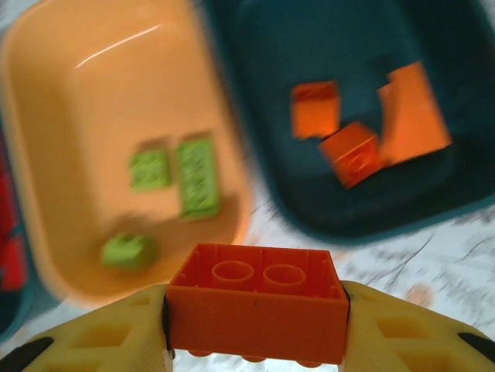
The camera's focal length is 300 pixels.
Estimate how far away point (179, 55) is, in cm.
28.0
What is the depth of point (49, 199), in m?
0.238
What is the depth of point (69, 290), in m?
0.214
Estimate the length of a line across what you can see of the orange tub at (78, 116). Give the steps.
True size: about 17.5 cm
Edge pixels: (13, 168), (228, 111)
Apparent size = sqrt((228 - 13)^2 + (168 - 111)^2) = 222 px
